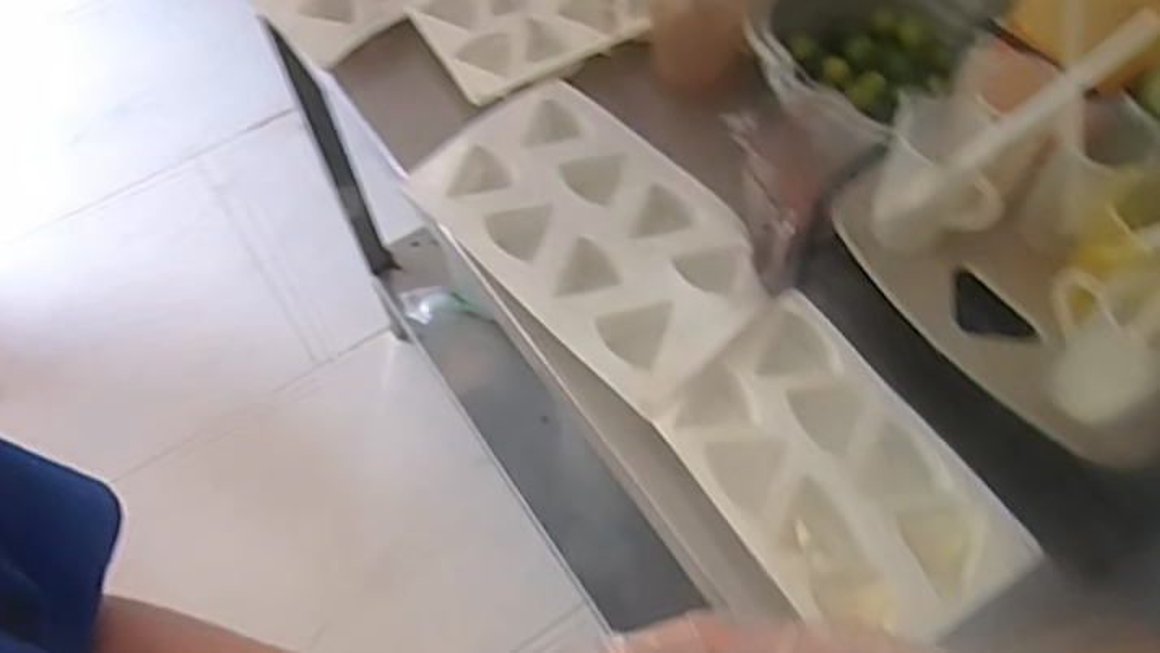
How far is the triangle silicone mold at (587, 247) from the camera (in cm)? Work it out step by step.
Opposite edges: (482, 115), (723, 348)
Physical span: about 25.1 cm
Apparent span = sqrt((723 - 482)^2 + (348 - 115)^2) = 335 px
Focal length: about 920 px
Distance from the camera = focal length * physical span / apparent span = 920 * 25.1 / 335 = 68.9 cm
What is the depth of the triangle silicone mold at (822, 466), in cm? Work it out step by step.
Opposite edges: (716, 363), (960, 621)
Physical span: about 22.5 cm
Apparent span = sqrt((960 - 716)^2 + (621 - 363)^2) = 355 px
Distance from the camera = focal length * physical span / apparent span = 920 * 22.5 / 355 = 58.3 cm
